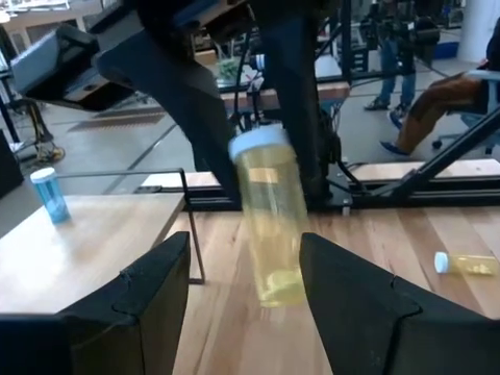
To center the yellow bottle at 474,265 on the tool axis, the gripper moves 30.8 cm right and 17.6 cm down.
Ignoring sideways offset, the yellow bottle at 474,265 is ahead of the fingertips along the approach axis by 26.7 cm.
